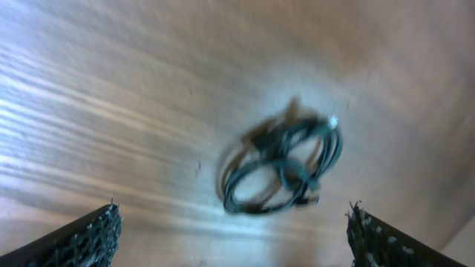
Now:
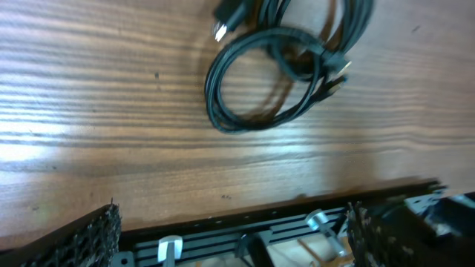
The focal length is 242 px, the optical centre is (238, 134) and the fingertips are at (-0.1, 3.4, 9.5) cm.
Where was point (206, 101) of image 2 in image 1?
[224, 188]
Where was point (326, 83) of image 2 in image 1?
[304, 196]
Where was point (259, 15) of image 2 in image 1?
[279, 149]
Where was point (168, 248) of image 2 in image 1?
out of view
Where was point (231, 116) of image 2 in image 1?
[235, 201]
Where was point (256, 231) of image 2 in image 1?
out of view
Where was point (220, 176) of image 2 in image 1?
[207, 245]
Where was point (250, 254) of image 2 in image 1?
out of view
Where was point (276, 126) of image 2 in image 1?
[262, 215]
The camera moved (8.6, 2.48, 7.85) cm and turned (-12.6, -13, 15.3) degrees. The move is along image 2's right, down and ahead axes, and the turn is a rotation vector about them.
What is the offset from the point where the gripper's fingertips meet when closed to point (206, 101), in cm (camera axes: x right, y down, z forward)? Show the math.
Match in image 1: (224, 188)
Lens distortion: small
With the camera's turn undone = (224, 188) rotated by (12.6, 13, -15.3) degrees = (286, 129)
Parallax in x = 286 - 206 = 80 px
Pixels from centre = 286 - 238 = 48 px
Depth = (focal length * move right - pixels from centre * move ahead) / parallax = (242 * 8.6 - 48 * 7.85) / 80 = (2081.2 - 376.8) / 80 = 1704.4 / 80 = 21.3 cm
Right of the camera = (x - centre x) * depth / focal length = (206 - 238) * 21.3 / 242 = -2.8 cm
Down from the camera = (y - centre y) * depth / focal length = (101 - 134) * 21.3 / 242 = -2.9 cm
Offset = (right, down, depth) - fingertips = (-2.8, -2.9, 21.3) - (-0.1, 3.4, 9.5) = (-2.7, -6.3, 11.8) cm
Between the fingers? no
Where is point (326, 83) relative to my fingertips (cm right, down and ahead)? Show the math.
Match in image 1: (304, 196)
Lens distortion: small
With the camera's turn undone = (304, 196) rotated by (12.6, 13, -15.3) degrees = (373, 117)
Parallax in x = 373 - 326 = 47 px
Pixels from centre = 373 - 238 = 135 px
Depth = (focal length * move right - pixels from centre * move ahead) / parallax = (242 * 8.6 - 135 * 7.85) / 47 = (2081.2 - 1059.75) / 47 = 1021.45 / 47 = 21.7 cm
Right of the camera = (x - centre x) * depth / focal length = (326 - 238) * 21.7 / 242 = 7.9 cm
Down from the camera = (y - centre y) * depth / focal length = (83 - 134) * 21.7 / 242 = -4.6 cm
Offset = (right, down, depth) - fingertips = (7.9, -4.6, 21.7) - (-0.1, 3.4, 9.5) = (8.0, -8.0, 12.2) cm
Between the fingers? no
